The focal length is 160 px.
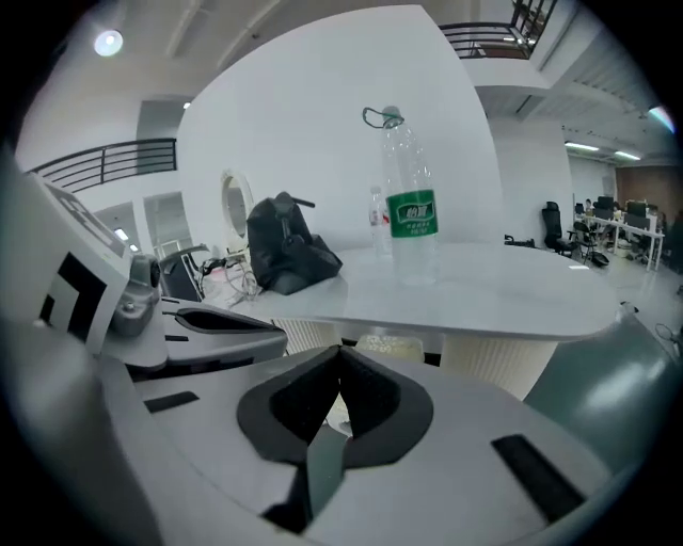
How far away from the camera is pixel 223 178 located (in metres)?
1.17

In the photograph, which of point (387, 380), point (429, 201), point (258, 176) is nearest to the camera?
point (387, 380)

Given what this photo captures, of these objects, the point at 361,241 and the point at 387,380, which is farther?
the point at 361,241

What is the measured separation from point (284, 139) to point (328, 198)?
476 millimetres

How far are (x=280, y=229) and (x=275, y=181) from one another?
0.77 metres

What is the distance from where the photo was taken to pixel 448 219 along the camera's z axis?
0.53 metres

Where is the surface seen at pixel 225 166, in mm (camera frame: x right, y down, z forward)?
(-1030, -901, 1135)

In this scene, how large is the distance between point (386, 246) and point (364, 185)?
32.2 cm

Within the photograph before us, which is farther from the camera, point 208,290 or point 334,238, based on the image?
point 208,290

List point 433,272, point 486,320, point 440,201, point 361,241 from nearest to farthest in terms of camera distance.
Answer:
point 486,320
point 433,272
point 440,201
point 361,241

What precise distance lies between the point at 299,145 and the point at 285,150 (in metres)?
0.11

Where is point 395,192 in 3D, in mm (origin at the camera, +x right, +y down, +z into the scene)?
(94, -129, 258)

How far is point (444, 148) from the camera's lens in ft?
1.48

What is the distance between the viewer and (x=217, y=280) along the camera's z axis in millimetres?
921

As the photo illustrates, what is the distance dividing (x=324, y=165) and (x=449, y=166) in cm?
54.1

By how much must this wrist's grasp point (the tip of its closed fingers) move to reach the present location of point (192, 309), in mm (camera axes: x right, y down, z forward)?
(-119, -17, 0)

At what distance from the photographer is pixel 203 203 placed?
1.57 meters

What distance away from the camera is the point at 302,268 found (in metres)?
0.36

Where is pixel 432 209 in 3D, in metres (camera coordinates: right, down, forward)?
(0.153, -0.096, 0.241)

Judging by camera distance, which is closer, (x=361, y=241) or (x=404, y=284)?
(x=404, y=284)

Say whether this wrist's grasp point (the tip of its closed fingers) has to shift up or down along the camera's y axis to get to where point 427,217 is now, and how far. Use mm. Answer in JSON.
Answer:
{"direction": "up", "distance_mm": 136}

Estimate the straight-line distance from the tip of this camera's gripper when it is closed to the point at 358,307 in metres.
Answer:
0.17

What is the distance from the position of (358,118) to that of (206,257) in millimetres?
1957

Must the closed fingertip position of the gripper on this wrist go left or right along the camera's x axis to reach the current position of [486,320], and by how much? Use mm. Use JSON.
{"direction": "right", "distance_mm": 197}

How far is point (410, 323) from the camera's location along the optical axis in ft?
0.68

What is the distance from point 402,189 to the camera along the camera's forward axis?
24.8 cm

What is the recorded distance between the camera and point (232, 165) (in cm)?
108.0
